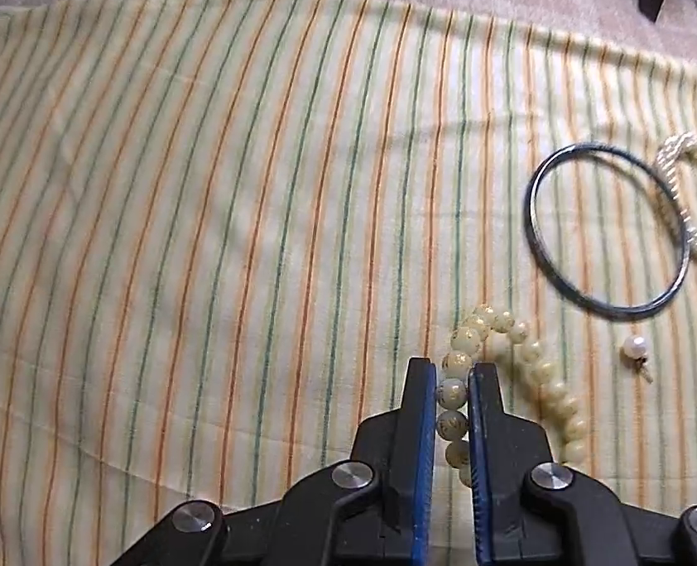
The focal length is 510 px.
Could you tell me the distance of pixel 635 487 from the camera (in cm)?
13.9

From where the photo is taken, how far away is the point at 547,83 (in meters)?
0.192

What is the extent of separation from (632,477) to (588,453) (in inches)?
0.76

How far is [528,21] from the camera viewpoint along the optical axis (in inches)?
8.16

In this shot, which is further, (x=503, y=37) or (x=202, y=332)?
(x=503, y=37)

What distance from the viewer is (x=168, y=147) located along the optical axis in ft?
0.540

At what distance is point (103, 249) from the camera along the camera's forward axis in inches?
5.94

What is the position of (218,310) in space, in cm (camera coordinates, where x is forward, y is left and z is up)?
(14.9, 3.9, -0.8)

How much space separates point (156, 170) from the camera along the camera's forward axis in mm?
162

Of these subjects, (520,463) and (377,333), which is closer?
(520,463)

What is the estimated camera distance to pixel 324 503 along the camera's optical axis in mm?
75

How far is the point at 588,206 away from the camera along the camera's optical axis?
173 mm

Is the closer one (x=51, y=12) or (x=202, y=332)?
(x=202, y=332)

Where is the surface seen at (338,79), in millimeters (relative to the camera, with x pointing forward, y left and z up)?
(180, 6, 75)

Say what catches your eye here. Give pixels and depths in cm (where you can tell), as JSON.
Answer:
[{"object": "single pearl earring", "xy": [636, 350], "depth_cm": 14.9}, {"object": "dark bangle", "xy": [608, 230]}, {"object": "cream bead bracelet", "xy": [533, 366]}, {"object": "striped cloth", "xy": [115, 263], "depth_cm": 15.0}]

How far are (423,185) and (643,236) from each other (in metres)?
0.089

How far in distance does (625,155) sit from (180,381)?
0.181 meters

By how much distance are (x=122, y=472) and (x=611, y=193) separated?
0.641ft
